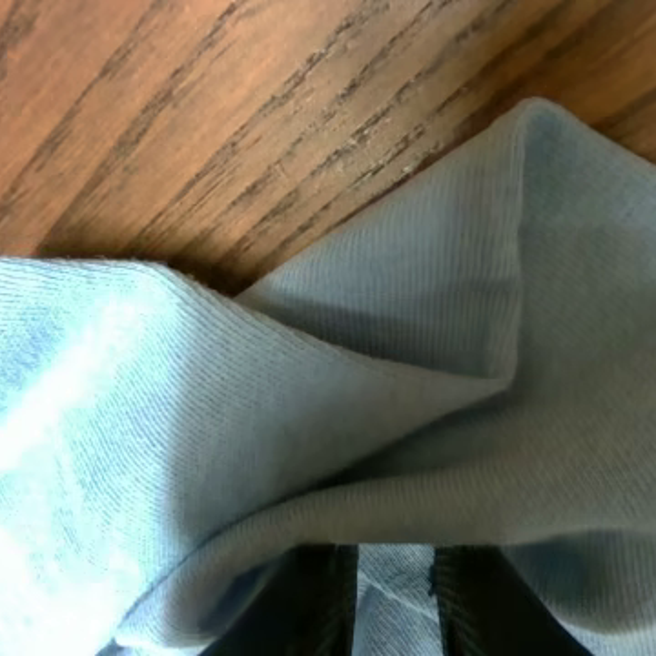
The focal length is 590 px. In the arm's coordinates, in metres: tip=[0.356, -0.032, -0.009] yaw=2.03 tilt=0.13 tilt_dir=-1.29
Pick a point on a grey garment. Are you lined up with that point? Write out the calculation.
Grey garment: pixel (529, 372)
Going straight down, the gripper lands at: (394, 542)
Gap right in the picture ~ 0.018 m
Gap up in the picture ~ 0.034 m
Picture right, in the arm's axes = (cos(yaw), sin(yaw)) = (cos(2.03), sin(2.03)) = (-0.443, 0.896)
Picture up, in the arm's axes = (-sin(yaw), cos(yaw)) = (-0.896, -0.443)
Move = gap right * picture right + gap up * picture up = 0.018 * (-0.443, 0.896) + 0.034 * (-0.896, -0.443) = (-0.038, 0.001) m
Target = tip + move = (0.356, -0.032) + (-0.038, 0.001) = (0.318, -0.031) m
Length of the move = sqrt((-0.038)**2 + 0.001**2) = 0.038 m
Lined up (within 0.02 m)? 0.038 >= 0.02, so no
